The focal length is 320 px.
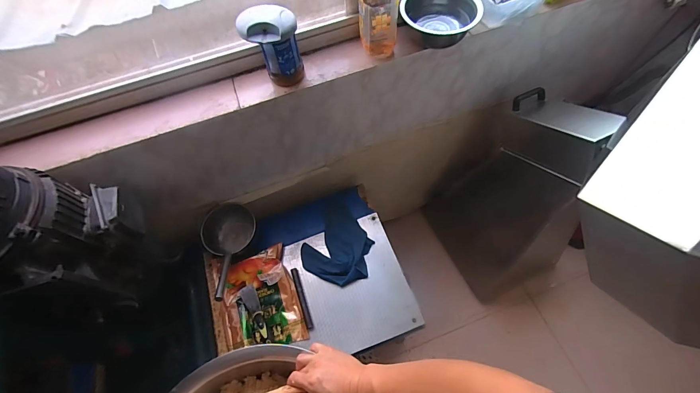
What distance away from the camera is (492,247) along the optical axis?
1.298m

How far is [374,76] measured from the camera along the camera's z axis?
0.792 m

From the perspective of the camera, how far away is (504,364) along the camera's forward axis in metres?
1.227

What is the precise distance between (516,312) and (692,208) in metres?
0.991

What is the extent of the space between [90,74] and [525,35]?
1.078 meters

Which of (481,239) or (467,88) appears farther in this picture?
(481,239)

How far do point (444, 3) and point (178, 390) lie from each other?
0.997 meters

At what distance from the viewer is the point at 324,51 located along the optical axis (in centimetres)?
80.5

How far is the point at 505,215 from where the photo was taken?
48.10 inches

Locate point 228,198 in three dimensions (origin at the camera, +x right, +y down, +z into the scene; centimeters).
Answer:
(-37.9, 0.6, 99.4)

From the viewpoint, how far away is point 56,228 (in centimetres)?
53.6

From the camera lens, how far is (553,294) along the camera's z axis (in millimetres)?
1354

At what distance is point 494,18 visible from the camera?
0.785 metres

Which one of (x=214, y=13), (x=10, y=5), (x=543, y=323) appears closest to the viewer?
(x=214, y=13)

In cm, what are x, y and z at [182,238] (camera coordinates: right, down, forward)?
(-48.0, 11.9, 91.2)

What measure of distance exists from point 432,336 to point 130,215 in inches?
46.62

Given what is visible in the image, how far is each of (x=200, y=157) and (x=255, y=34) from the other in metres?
0.353

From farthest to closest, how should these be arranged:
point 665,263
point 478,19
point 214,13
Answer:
point 478,19 → point 214,13 → point 665,263

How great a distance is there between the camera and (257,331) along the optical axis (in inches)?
35.53

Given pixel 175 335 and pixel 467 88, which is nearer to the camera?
pixel 175 335

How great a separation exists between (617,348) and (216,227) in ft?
5.057

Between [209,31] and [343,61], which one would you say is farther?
[343,61]

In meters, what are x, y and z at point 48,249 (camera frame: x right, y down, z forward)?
(-0.500, 0.088, 0.527)
